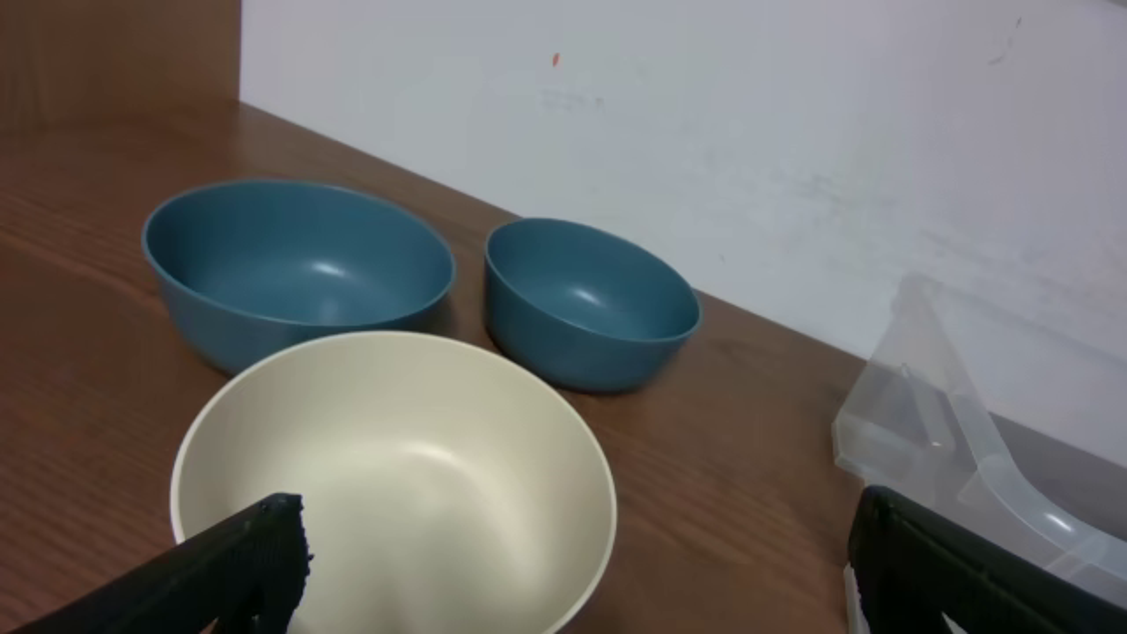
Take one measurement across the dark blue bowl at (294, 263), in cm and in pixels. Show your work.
Real size ≈ 16.0 cm
Edges: (163, 293), (432, 229)
Size in the image = √((432 - 163)² + (293 - 229)²) = 277 px
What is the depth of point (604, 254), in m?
0.489
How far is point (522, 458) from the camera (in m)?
0.290
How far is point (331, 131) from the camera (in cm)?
64.2
